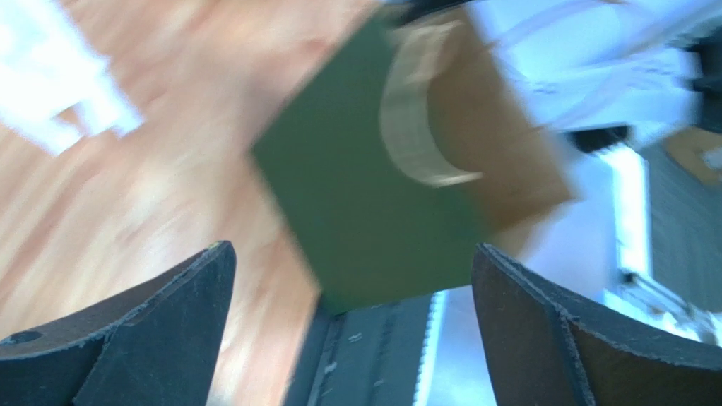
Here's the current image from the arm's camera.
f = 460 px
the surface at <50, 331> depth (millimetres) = 78
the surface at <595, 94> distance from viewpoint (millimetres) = 470
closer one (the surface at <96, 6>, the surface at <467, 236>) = surface at <467, 236>
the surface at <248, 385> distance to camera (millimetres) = 442
